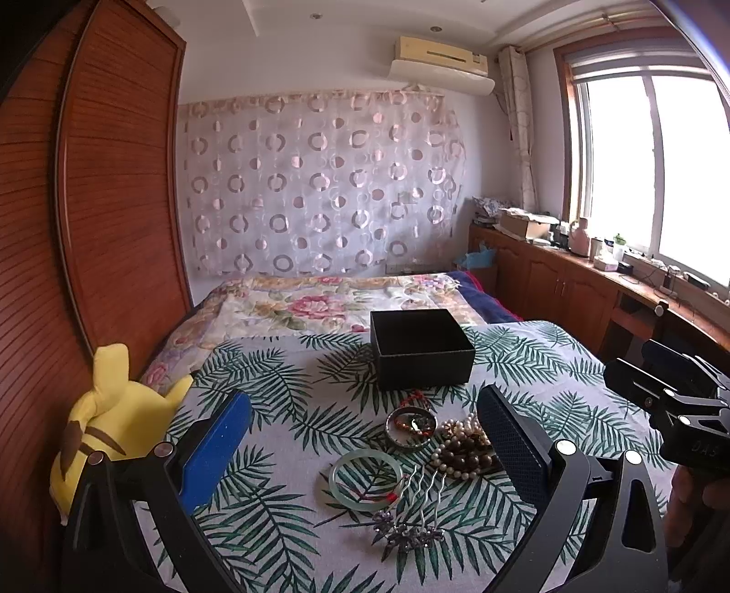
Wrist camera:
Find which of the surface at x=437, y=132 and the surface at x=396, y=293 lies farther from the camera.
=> The surface at x=437, y=132.
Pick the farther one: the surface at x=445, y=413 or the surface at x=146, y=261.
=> The surface at x=146, y=261.
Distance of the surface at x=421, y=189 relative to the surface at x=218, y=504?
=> 2.28 m.
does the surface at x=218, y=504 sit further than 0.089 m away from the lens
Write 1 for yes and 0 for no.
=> 1
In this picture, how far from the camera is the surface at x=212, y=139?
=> 1.64 m.
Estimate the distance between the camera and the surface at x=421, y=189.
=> 2.08 m.
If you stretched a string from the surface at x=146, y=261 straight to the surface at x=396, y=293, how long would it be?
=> 1.18 m.
